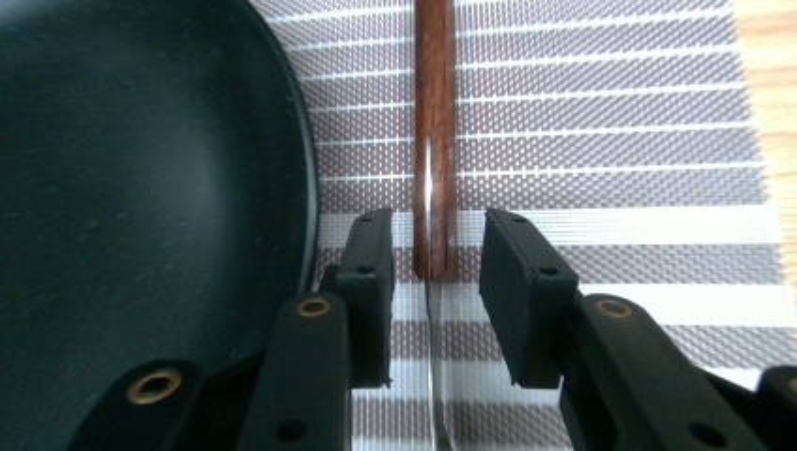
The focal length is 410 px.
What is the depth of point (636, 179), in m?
0.122
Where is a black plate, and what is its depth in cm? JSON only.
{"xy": [141, 188], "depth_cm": 13.6}
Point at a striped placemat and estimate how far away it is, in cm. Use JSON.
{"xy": [609, 123], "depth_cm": 12.6}
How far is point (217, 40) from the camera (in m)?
0.130
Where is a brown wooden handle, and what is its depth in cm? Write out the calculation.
Pixel: (433, 96)
Endpoints: (416, 140), (453, 140)
Size in pixels = 453 - 416 = 37 px
True size ≈ 1.2 cm
Depth = focal length * true size / size in pixels = 410 * 1.2 / 37 = 13.3 cm
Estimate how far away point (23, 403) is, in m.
0.128
